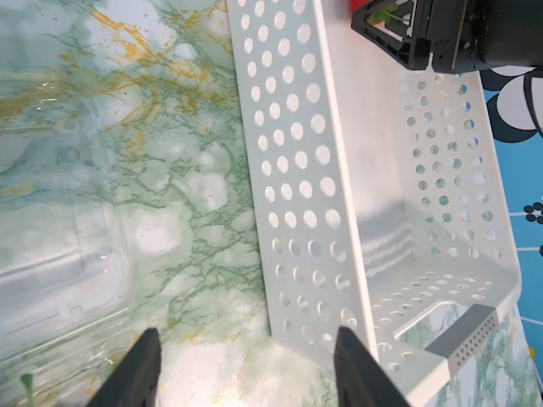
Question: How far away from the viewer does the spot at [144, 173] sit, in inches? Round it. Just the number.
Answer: 7

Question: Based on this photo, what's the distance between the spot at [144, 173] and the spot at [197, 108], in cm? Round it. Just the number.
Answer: 5

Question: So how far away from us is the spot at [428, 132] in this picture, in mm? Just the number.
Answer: 318

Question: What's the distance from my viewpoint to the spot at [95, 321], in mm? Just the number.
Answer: 151

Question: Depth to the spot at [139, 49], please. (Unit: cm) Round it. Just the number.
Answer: 17

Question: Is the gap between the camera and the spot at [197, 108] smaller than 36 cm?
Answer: Yep

